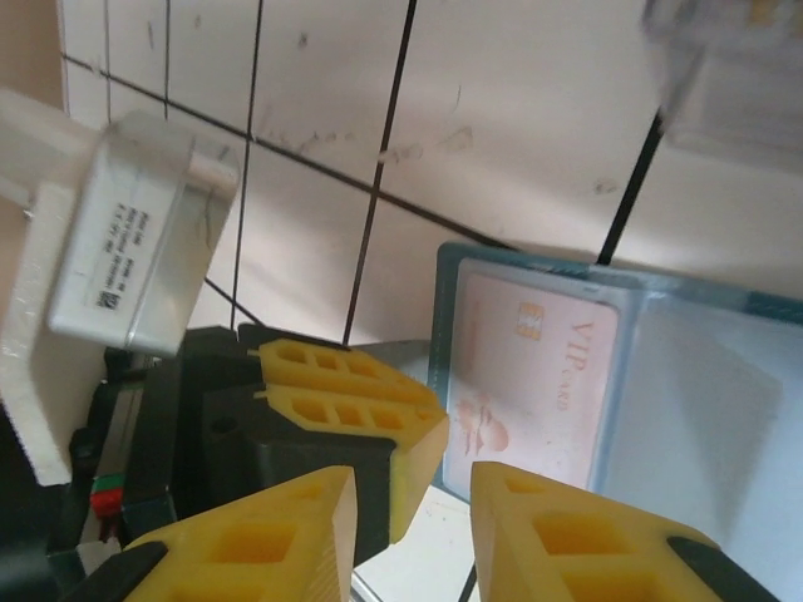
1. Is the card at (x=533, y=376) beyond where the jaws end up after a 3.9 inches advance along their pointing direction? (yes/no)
No.
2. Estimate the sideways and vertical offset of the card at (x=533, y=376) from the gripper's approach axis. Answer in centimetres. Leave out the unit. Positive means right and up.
4.4, -2.6
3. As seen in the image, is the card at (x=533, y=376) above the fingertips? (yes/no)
Yes.
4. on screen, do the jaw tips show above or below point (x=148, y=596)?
Above.
